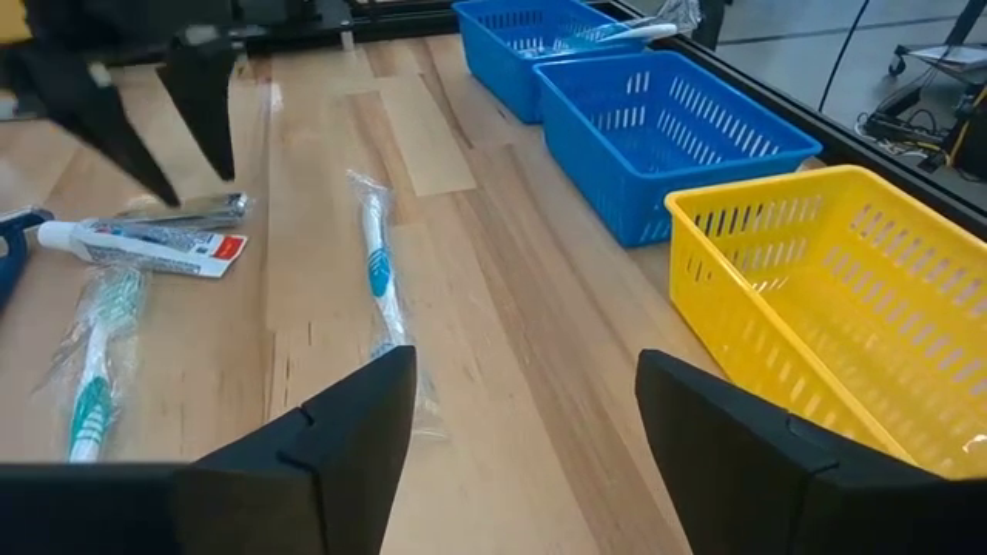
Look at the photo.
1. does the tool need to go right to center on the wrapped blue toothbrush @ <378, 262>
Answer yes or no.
no
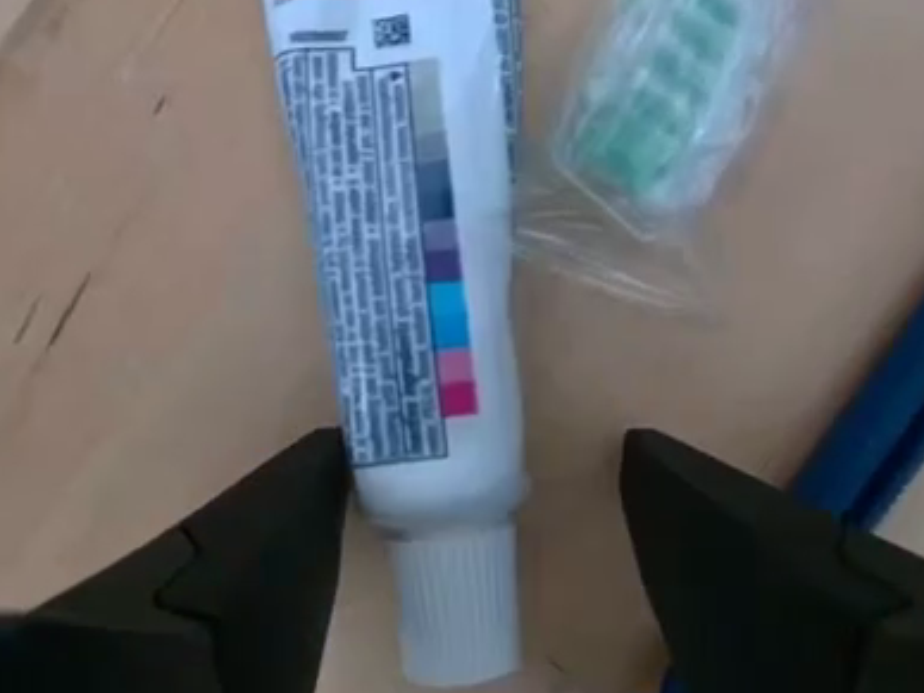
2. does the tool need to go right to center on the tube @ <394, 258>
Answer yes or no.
no
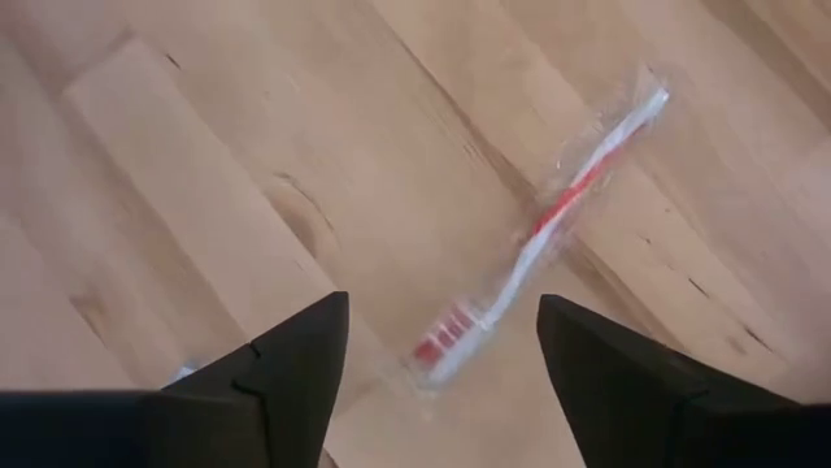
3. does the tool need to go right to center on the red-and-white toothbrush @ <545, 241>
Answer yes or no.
yes
